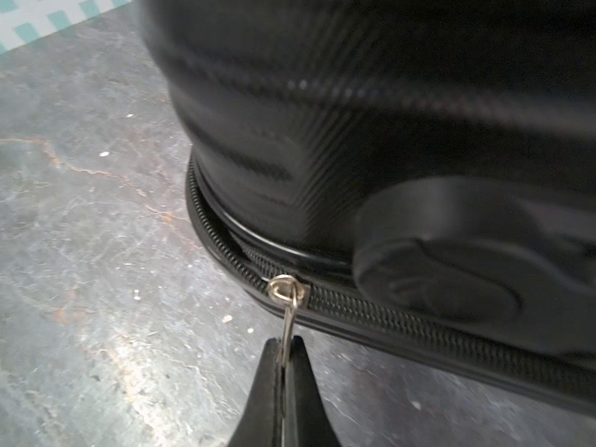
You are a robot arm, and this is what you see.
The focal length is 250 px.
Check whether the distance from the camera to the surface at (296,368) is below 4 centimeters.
No
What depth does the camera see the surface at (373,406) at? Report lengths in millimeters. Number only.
160
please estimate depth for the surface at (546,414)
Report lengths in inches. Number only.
6.3
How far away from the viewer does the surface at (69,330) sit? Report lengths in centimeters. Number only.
18.0
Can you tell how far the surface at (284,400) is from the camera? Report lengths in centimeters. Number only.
7.3
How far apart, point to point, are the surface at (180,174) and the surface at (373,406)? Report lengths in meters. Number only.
0.244
